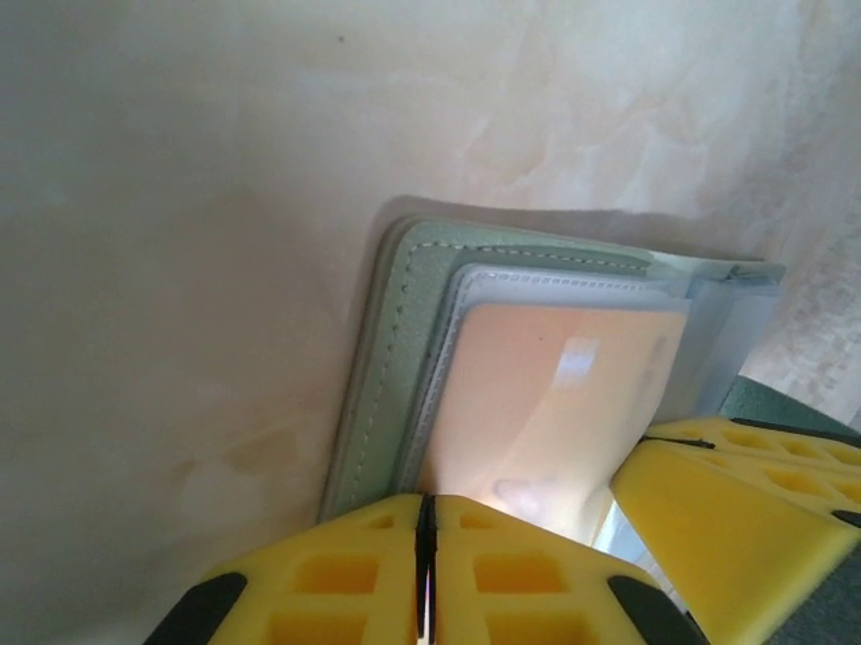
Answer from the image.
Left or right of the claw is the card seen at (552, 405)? My answer: right.
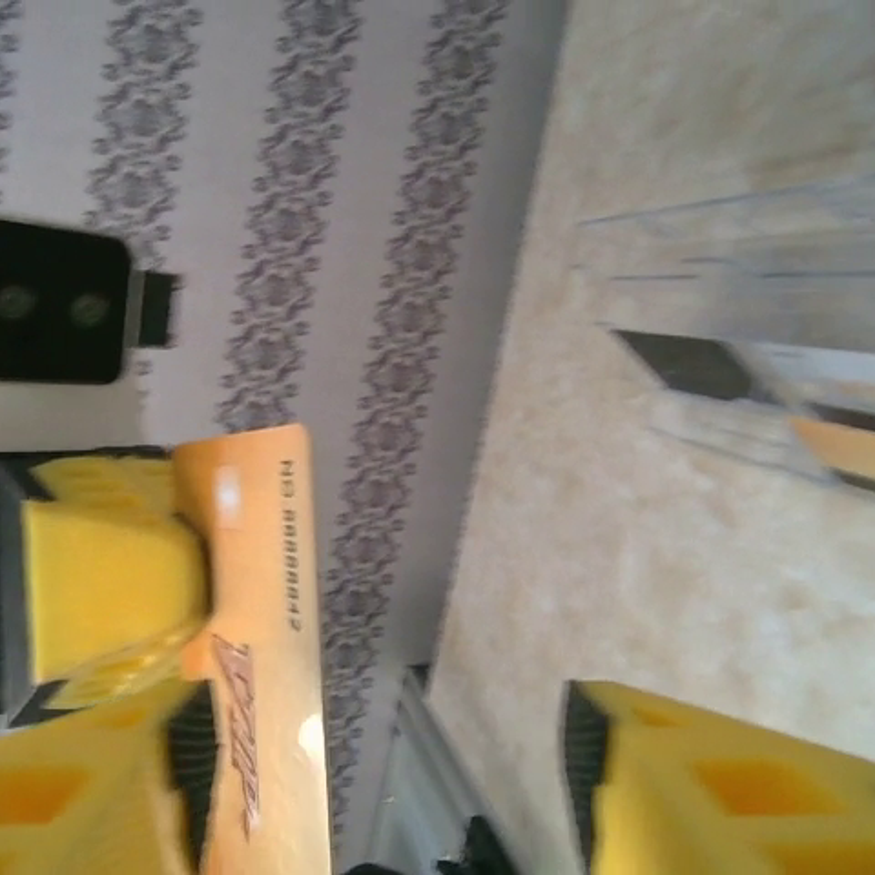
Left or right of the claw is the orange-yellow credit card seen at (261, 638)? My answer: left.
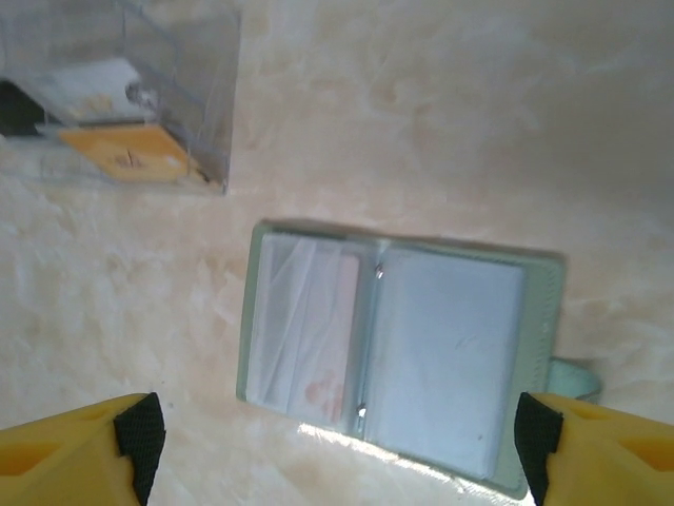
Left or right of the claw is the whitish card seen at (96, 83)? My answer: left.
